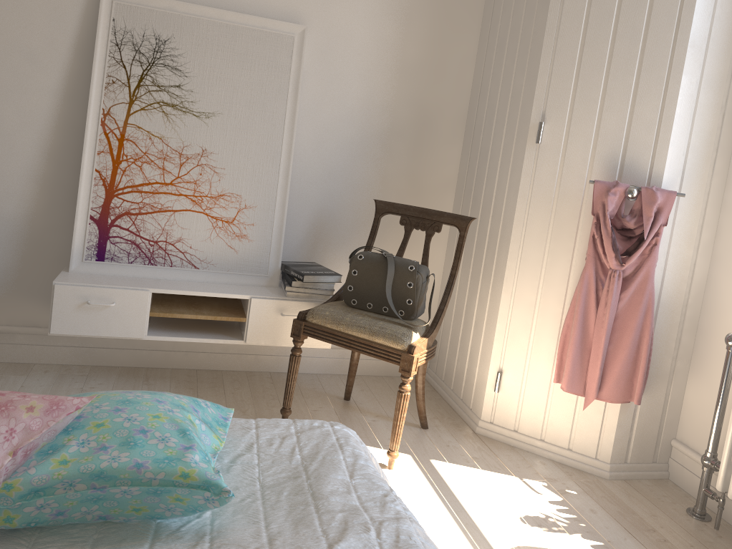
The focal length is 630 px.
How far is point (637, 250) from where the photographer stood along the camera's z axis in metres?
2.30

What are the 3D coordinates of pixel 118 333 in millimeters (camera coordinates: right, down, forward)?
(-966, 229, 2503)

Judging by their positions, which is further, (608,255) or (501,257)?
(501,257)

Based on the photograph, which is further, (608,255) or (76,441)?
(608,255)

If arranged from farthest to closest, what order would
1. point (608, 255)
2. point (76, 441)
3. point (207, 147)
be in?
point (207, 147) > point (608, 255) > point (76, 441)

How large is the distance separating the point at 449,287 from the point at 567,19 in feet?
3.75

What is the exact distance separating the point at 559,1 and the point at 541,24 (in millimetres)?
108

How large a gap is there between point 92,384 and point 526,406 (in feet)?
5.80

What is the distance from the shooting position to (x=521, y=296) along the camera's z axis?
2575 millimetres

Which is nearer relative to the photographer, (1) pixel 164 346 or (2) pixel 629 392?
(2) pixel 629 392

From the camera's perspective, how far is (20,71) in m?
2.49

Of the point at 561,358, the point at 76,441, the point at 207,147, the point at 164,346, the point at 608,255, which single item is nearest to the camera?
the point at 76,441

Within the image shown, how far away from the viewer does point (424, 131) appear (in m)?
3.00

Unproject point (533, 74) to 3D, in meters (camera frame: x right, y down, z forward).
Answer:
(0.67, -0.80, 2.47)

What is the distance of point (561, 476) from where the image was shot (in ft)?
8.04

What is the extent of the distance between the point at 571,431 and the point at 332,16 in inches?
79.8

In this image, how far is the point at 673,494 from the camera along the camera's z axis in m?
2.44

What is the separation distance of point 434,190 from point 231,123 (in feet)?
3.37

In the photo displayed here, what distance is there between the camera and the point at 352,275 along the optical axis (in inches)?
96.9

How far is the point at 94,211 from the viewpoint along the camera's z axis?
8.43ft

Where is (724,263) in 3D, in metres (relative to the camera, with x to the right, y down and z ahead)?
(1.33, -0.04, 2.35)

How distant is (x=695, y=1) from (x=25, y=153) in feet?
8.66

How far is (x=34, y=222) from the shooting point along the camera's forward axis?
2634 mm
